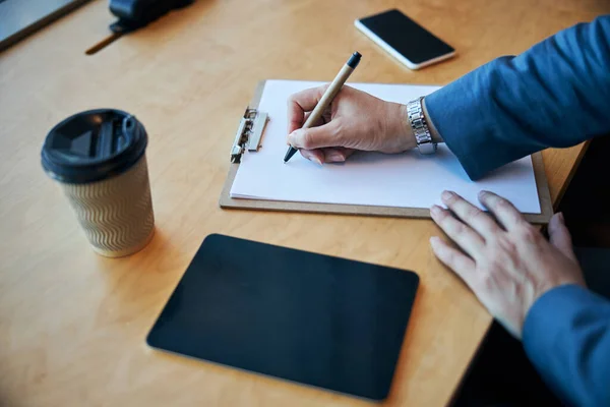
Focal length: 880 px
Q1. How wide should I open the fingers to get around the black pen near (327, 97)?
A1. 0.010 m

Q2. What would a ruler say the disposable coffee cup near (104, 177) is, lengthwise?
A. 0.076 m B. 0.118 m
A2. B

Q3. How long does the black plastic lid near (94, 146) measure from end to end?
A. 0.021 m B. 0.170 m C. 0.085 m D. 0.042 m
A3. C

